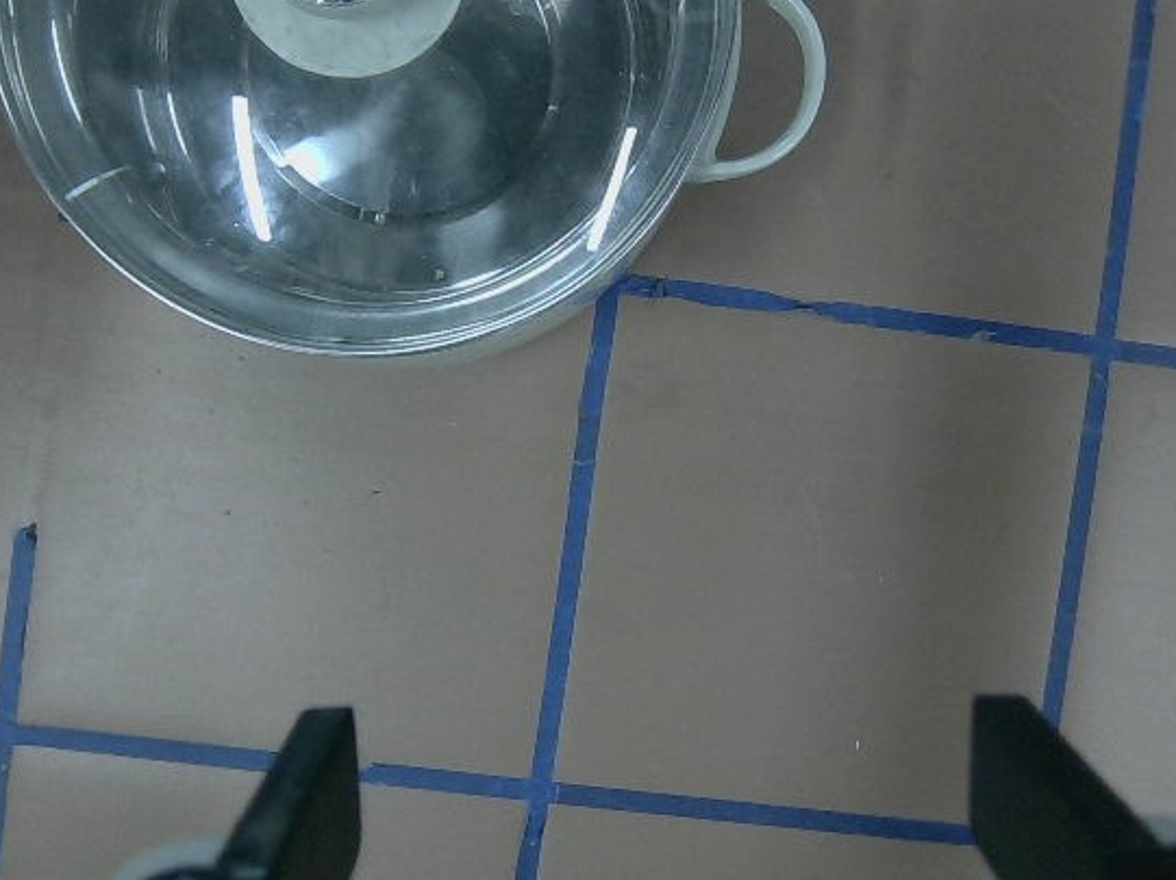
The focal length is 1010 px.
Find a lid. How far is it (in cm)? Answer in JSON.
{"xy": [368, 96], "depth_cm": 40.8}
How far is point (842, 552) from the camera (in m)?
0.47
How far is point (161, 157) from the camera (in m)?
0.36
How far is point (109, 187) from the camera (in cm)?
33.5
